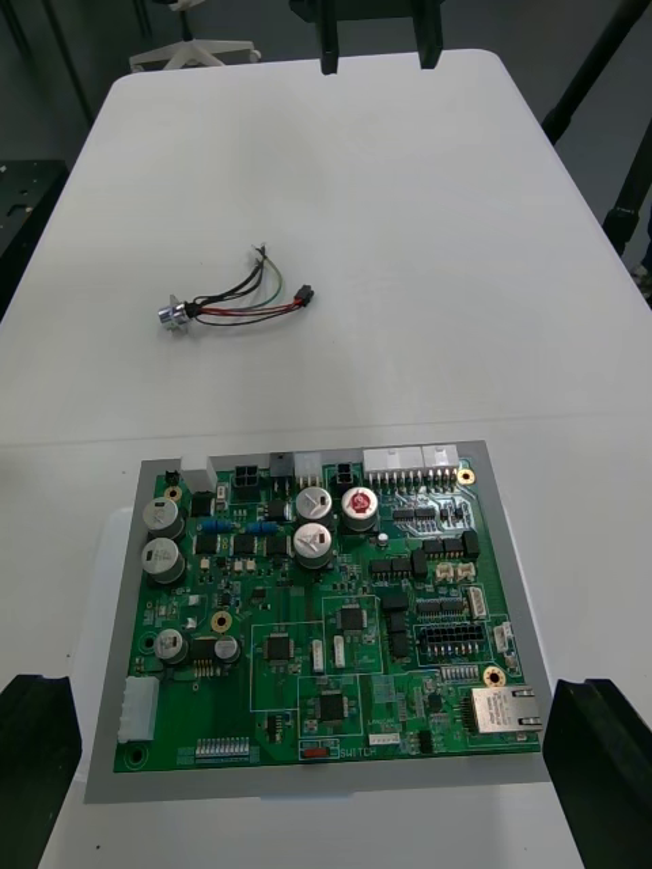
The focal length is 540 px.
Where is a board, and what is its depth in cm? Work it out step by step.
Pixel: (401, 614)
Opposite edges: (136, 616), (505, 600)
Size in the image = √((505 − 136)² + (616 − 600)²) = 369 px
Real size ≈ 17.4 cm
Depth = focal length × real size ÷ size in the image = 540 × 17.4 ÷ 369 = 25.5 cm
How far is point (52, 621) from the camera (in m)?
0.390
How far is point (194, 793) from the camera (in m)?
0.211
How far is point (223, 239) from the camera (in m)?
0.679
